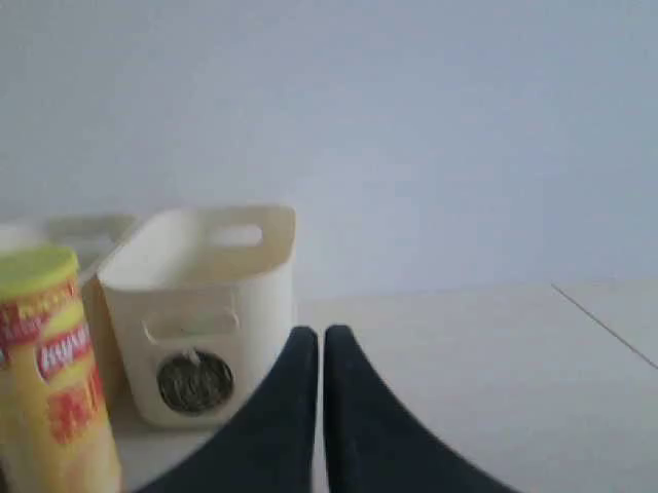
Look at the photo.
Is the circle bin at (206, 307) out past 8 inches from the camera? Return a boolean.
true
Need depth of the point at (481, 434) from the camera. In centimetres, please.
Roughly 44.0 centimetres from the viewpoint.
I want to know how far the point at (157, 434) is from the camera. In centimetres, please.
I'd say 47.5 centimetres.
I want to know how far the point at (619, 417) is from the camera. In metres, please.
Roughly 0.448 metres.
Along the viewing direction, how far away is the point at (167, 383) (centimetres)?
The point at (167, 383) sits about 45.8 centimetres away.
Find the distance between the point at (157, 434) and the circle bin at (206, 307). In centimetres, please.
I get 14.4 centimetres.
